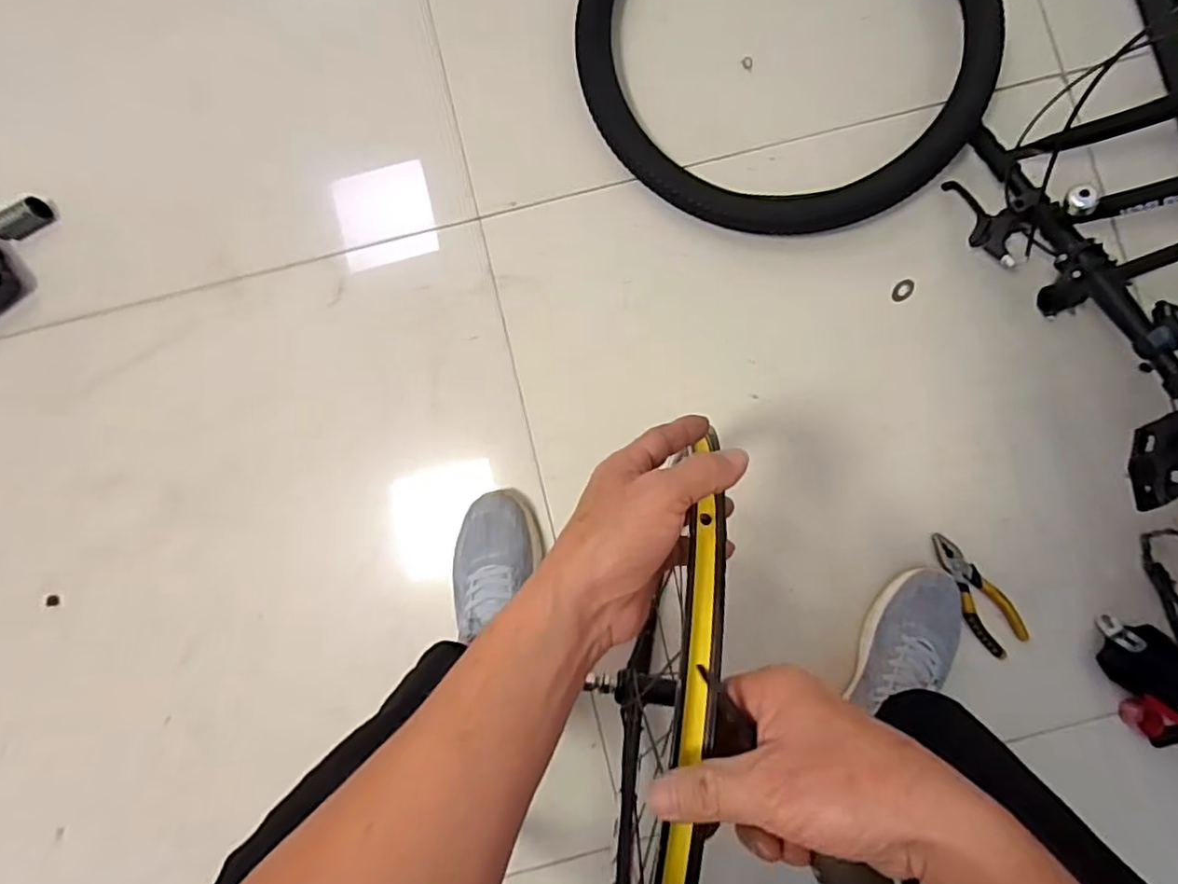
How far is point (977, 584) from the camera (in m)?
0.76
